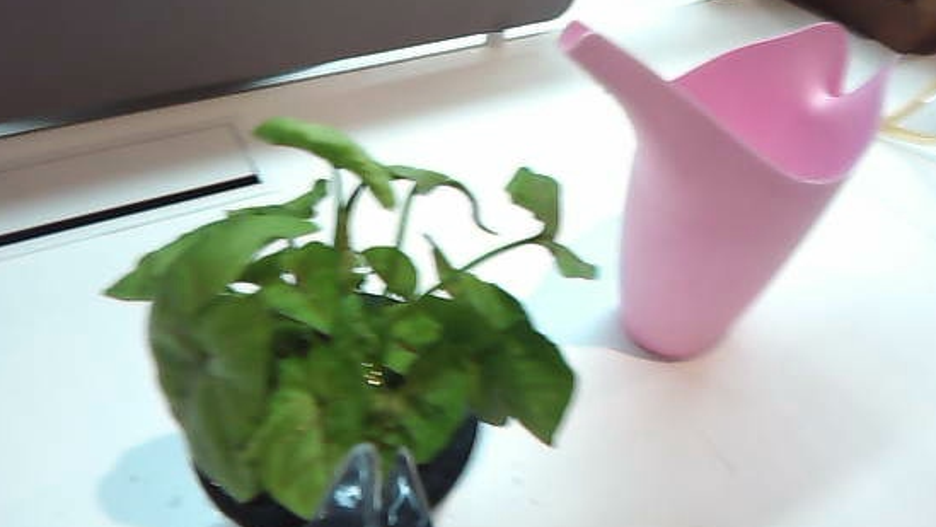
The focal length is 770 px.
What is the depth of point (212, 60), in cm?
72.0
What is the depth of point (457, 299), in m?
0.31
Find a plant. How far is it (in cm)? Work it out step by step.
Pixel: (300, 348)
Endpoints: (120, 280), (572, 377)
Apparent size = √((572 - 120)² + (377 - 280)²) = 462 px
Real size ≈ 17.7 cm
Depth = focal length · real size / apparent size = 770 · 17.7 / 462 = 29.5 cm
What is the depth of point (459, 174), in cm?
70.0
